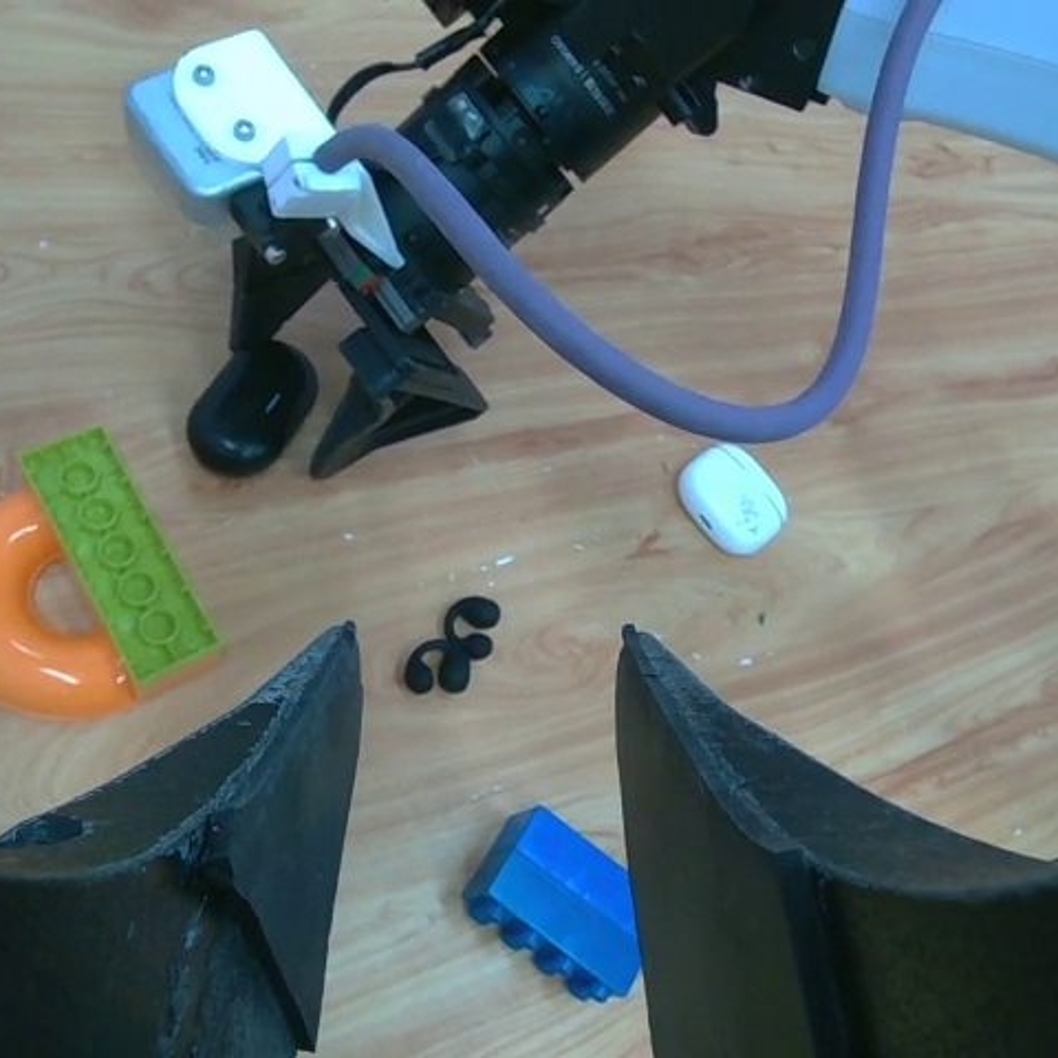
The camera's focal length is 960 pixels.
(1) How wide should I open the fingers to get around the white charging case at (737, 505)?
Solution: 53 mm
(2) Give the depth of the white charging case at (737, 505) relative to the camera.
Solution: 456 mm
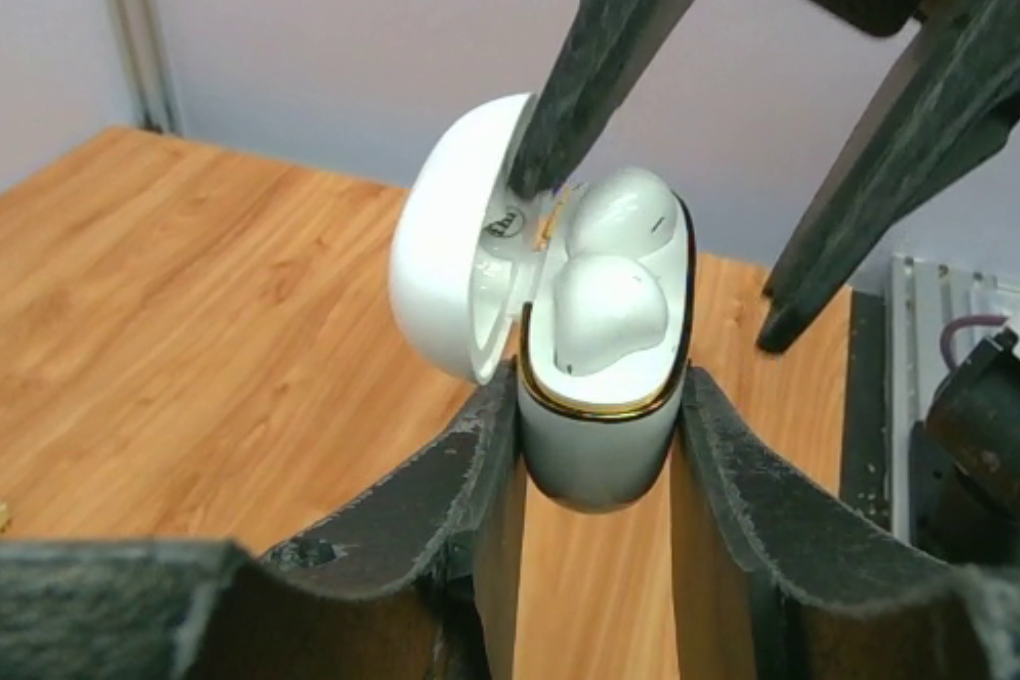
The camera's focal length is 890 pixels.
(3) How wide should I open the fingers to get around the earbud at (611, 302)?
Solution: 15 mm
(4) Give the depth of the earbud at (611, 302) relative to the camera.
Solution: 112 mm
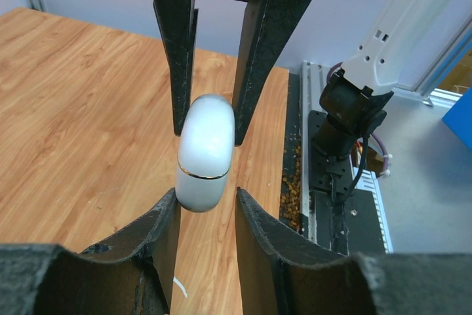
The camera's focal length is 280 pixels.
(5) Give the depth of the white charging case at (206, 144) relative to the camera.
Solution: 107 mm
